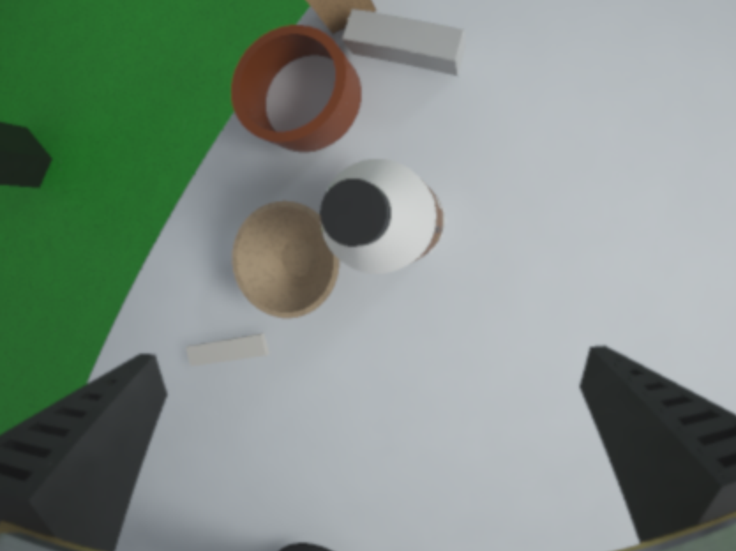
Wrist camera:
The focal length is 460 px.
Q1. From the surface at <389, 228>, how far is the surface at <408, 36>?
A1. about 0.17 m

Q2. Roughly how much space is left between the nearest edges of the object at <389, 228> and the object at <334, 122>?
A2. about 0.05 m

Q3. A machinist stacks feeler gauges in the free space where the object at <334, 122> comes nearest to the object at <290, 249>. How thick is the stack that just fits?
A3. about 0.04 m

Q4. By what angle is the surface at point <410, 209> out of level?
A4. about 60°

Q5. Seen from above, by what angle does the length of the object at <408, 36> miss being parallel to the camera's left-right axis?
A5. about 16°

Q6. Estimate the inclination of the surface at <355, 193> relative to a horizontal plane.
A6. about 0°

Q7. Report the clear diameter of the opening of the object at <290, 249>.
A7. about 0.08 m

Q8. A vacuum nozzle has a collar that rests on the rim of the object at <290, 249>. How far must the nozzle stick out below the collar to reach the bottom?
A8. about 0.03 m

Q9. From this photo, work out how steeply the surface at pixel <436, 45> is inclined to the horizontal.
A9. about 1°

